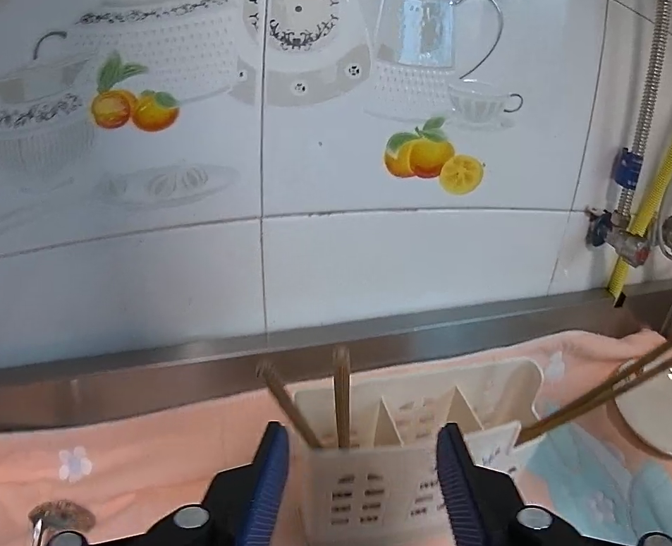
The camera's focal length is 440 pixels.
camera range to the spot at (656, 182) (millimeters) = 416
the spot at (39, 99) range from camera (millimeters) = 240
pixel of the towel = (147, 469)
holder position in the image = (401, 469)
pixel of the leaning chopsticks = (599, 395)
